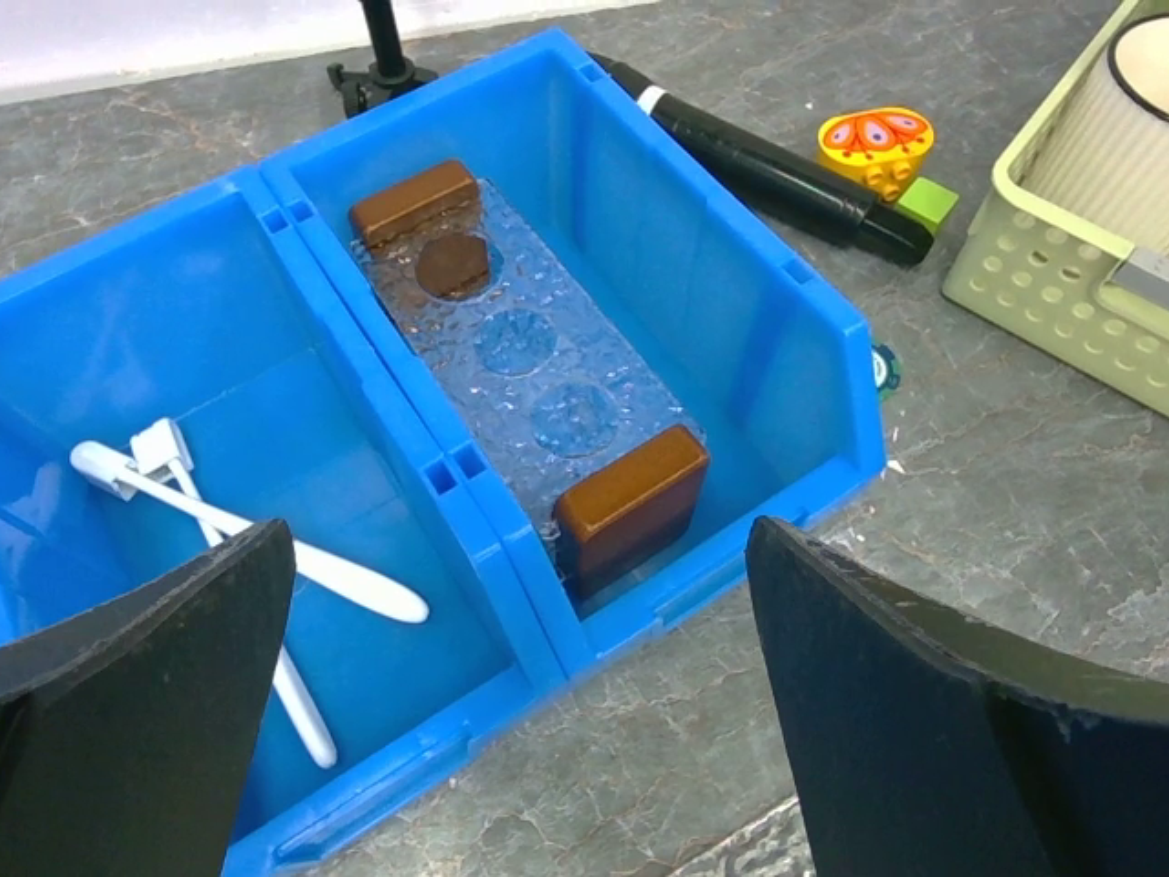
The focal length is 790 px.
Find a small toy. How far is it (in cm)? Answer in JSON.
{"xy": [874, 145], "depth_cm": 42.6}
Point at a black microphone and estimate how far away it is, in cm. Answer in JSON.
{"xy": [782, 183], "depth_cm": 42.3}
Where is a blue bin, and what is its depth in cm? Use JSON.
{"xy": [179, 320], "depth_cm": 35.2}
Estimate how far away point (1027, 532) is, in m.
0.352
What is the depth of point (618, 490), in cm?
28.4
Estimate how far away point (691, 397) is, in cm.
38.6
